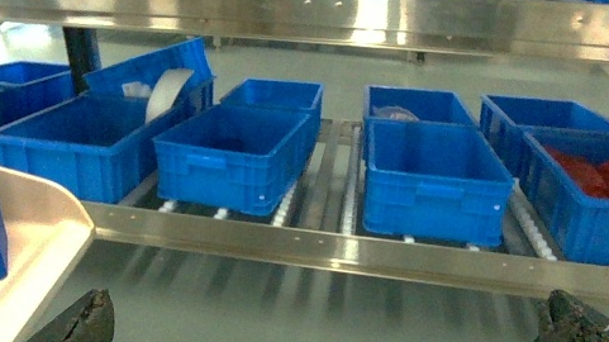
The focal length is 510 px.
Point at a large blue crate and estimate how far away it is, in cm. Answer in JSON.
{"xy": [436, 184], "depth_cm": 118.9}
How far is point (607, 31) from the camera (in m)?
0.85
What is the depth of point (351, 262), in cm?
104.0
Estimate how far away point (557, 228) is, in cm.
116.4
